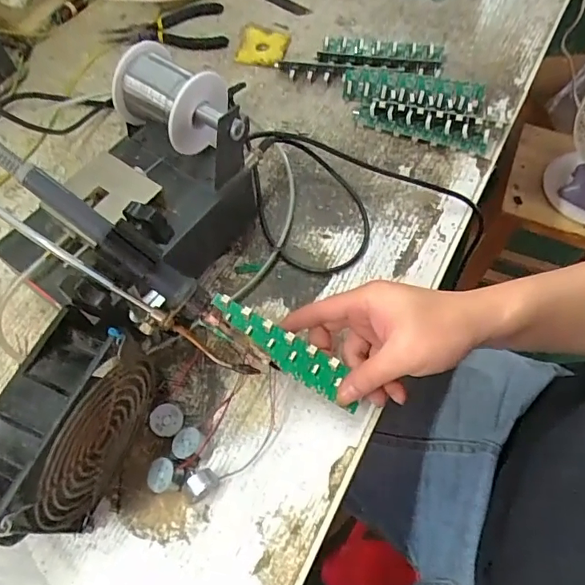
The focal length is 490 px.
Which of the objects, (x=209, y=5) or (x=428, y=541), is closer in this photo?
(x=428, y=541)

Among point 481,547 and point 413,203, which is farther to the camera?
point 413,203

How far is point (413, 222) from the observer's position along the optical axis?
1.514 ft

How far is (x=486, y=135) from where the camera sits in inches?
19.28

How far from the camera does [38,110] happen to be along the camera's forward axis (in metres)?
0.53

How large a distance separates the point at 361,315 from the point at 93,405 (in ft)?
0.62

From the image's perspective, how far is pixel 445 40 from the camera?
1.882ft

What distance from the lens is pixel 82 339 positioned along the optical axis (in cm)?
30.2

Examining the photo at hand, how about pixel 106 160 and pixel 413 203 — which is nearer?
pixel 106 160

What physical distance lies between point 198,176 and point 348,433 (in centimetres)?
23.8

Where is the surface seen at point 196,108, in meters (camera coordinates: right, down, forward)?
(-0.073, -0.141, 0.376)

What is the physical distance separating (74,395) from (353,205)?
29.9cm

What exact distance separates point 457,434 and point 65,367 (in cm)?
37.0

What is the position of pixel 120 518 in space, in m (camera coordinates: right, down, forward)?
(-0.123, 0.161, 0.352)

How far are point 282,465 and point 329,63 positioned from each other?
412 millimetres

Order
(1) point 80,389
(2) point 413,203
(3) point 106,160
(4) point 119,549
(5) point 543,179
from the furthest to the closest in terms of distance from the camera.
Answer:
(5) point 543,179 → (2) point 413,203 → (3) point 106,160 → (4) point 119,549 → (1) point 80,389

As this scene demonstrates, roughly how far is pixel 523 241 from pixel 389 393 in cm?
82.4

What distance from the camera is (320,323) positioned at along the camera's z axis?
0.38 meters

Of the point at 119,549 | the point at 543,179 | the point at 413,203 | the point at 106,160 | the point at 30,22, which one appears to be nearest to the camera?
the point at 119,549

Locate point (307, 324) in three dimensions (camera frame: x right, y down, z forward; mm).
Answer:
(11, 24, 379)

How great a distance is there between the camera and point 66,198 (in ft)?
0.88

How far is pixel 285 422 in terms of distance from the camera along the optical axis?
381mm

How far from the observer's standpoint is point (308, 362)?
37.6 centimetres
